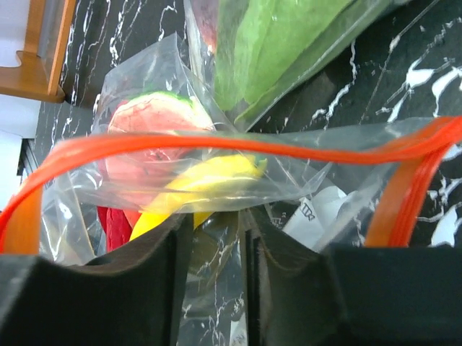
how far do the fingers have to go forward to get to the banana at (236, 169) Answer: Roughly 0.7 inches ahead of the tips.
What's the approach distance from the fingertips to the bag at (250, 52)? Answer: Estimated 2.0 inches.
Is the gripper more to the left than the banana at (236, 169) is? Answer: Yes.
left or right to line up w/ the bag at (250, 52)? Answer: The answer is right.
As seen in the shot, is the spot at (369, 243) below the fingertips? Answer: Yes.
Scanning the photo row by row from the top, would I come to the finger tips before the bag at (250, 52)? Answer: No.
